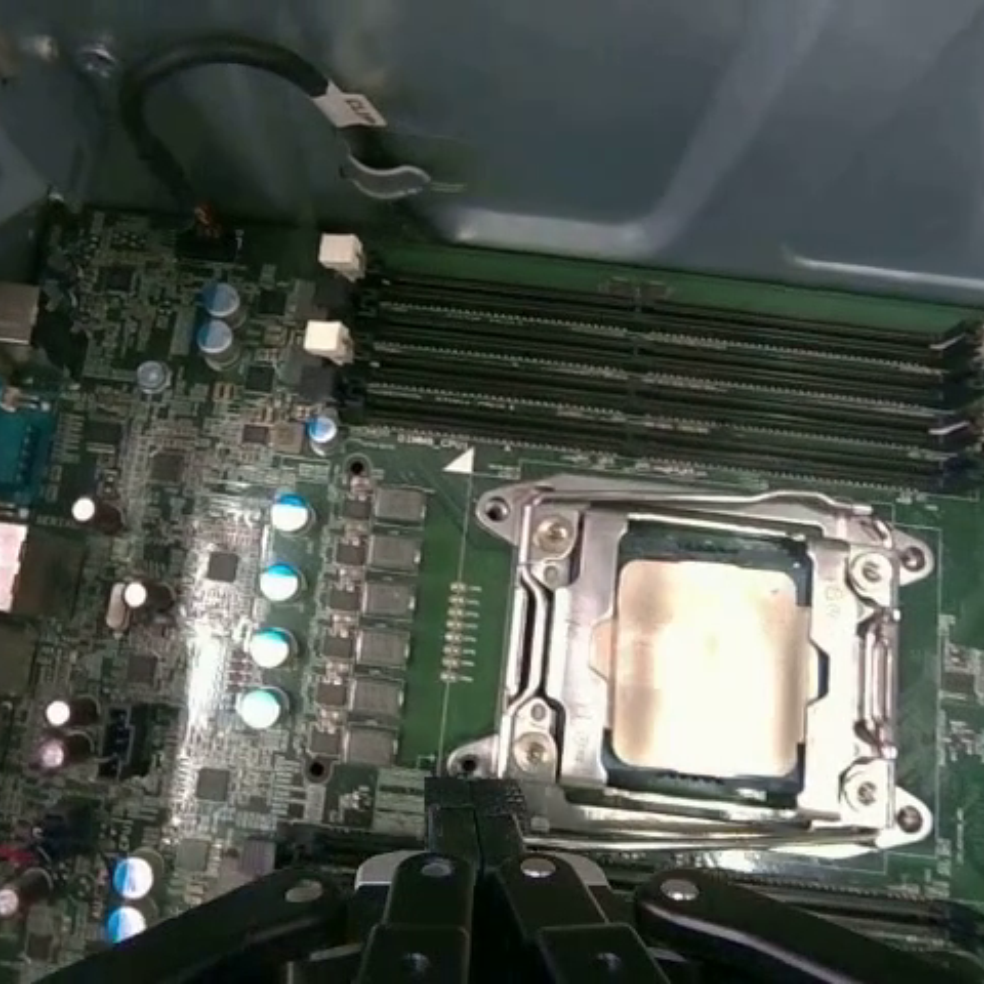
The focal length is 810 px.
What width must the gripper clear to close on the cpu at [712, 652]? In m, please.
I'd put it at 0.042 m.
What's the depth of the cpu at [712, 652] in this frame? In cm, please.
It's 17.2 cm away.
